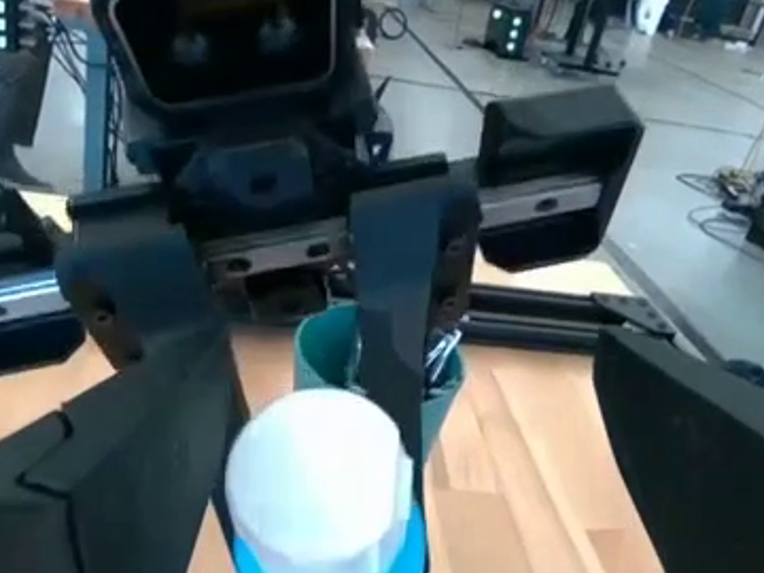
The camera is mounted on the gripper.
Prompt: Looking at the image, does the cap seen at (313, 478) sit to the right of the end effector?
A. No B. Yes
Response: A.

